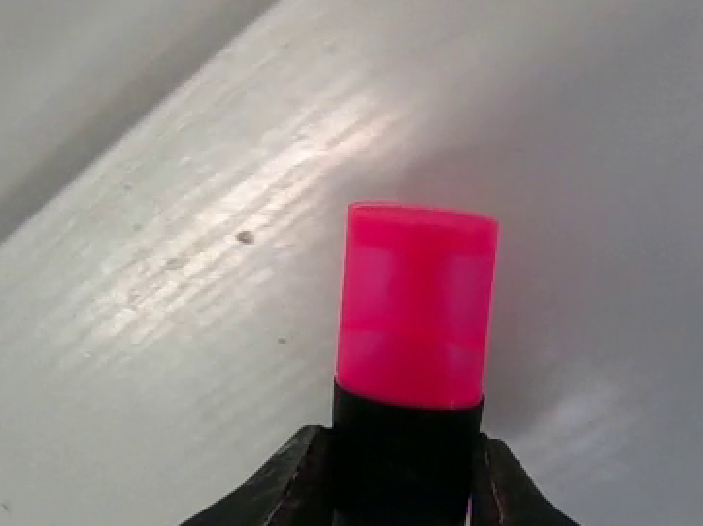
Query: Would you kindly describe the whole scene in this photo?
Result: A cylindrical object with a glossy pink end and a black body is held between dark jaws at the bottom of the view. Behind it is a pale, whitish-grey surface with bright streaky reflections, a few small dark specks and a soft shadow. A darker grey diagonal band crosses the upper left corner.
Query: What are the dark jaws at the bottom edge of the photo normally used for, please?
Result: Gripping and holding objects
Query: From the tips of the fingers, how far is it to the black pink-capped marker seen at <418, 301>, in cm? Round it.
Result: 4 cm
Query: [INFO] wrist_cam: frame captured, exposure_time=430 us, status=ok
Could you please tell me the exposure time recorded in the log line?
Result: The recorded exposure time is 430 us.
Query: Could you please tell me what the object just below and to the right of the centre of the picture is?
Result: It is a cylindrical item with a translucent bright pink end and a black body, and it looks like a capped marker.
